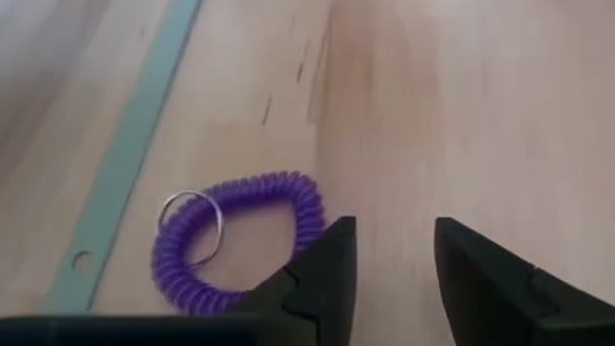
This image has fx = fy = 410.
Query: How far in front of the end effector tip, along its axis, is the coil at [225, 246] in inches? Answer in a sentence.
Result: The coil at [225, 246] is 0.6 inches ahead.
Query: Is the coil at [225, 246] leftward or rightward of the gripper? Answer in a sentence.
Result: That's left.
Query: Vertically, in the tool's frame, how far is it from the tool tip's line to the coil at [225, 246] in inches? Tell me briefly.
Result: Should be 0.5 inches down.
